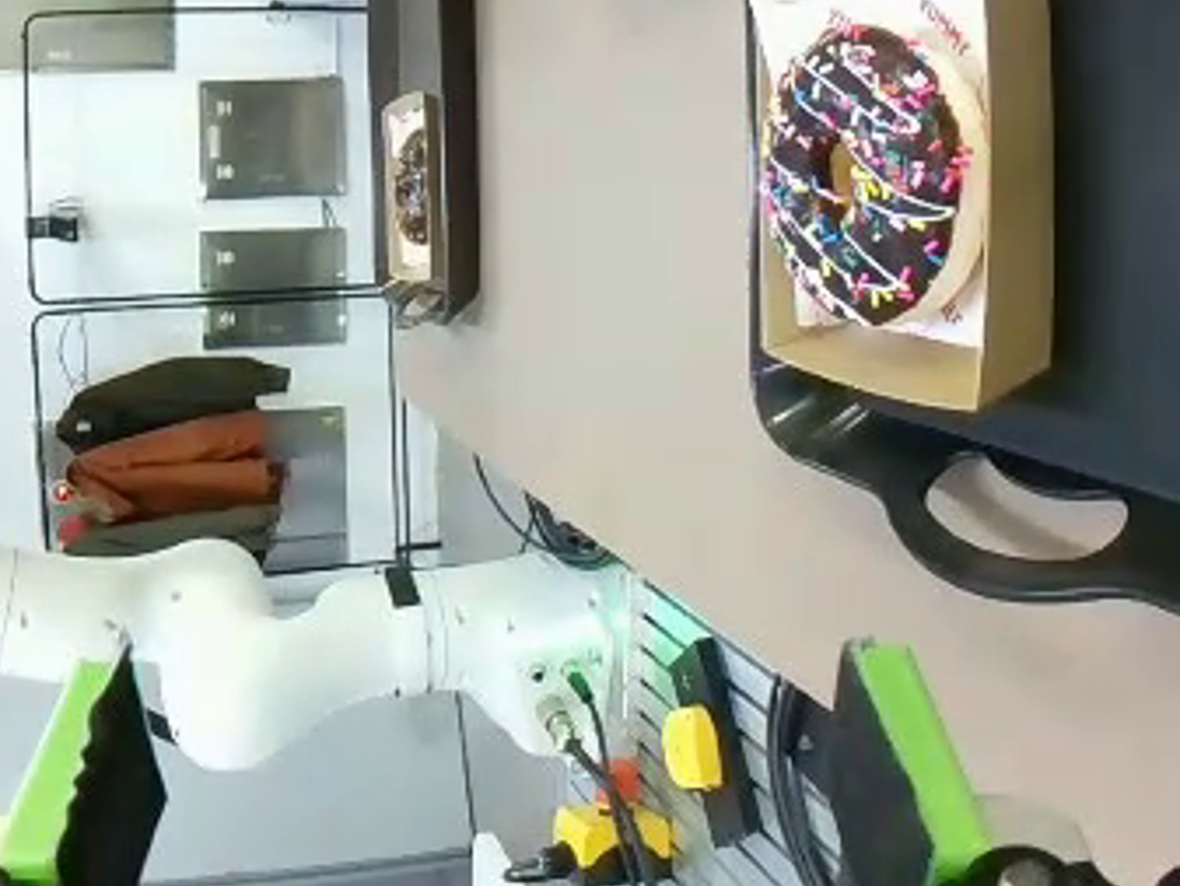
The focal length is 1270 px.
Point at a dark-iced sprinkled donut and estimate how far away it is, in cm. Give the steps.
Location: (866, 155)
Opposite edges: (839, 318), (887, 31)
Size in pixels = √((887 − 839)² + (318 − 31)²) = 291 px
Actual size ≈ 9.0 cm
Distance from the camera = focal length × actual size ÷ size in pixels = 1270 × 9.0 ÷ 291 = 39.3 cm
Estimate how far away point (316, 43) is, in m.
4.501
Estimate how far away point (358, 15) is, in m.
4.531
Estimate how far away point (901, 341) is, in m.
0.391
